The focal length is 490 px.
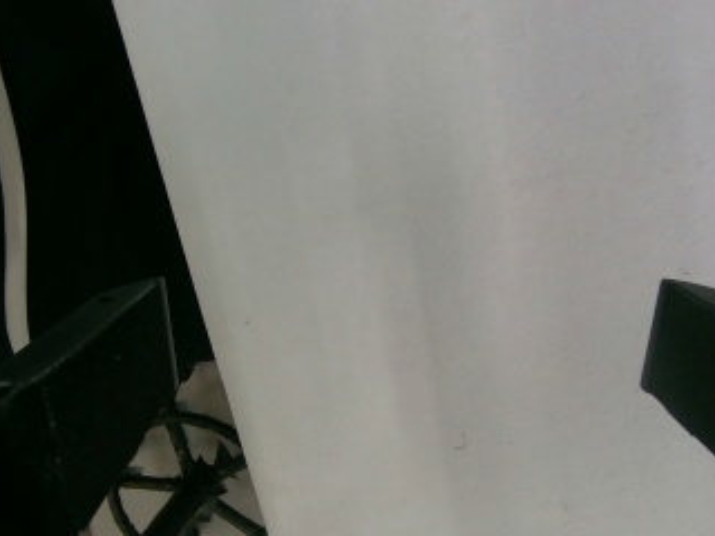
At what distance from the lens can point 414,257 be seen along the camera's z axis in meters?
0.201

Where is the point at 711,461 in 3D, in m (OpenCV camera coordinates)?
(0.146, 0.080, 0.198)

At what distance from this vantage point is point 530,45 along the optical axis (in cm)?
18.2

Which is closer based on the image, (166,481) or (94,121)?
(94,121)

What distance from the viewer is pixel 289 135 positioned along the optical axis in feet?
0.657

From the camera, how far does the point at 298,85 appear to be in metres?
0.196

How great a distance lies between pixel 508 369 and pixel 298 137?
5.14 inches

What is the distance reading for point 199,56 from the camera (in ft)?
0.655

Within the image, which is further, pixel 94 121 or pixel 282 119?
pixel 94 121

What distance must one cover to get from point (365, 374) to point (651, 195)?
135 millimetres

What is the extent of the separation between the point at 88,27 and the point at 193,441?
0.763 meters

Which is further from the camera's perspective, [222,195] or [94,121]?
[94,121]

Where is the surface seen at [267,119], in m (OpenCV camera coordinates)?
(-0.037, -0.061, 0.200)

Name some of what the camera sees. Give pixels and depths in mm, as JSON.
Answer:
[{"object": "bare white sheet", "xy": [470, 224], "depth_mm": 196}]

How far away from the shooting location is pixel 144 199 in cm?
31.4

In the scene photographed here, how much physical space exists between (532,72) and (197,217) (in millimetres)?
149

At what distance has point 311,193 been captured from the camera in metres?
0.203

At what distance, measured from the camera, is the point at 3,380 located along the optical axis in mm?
60
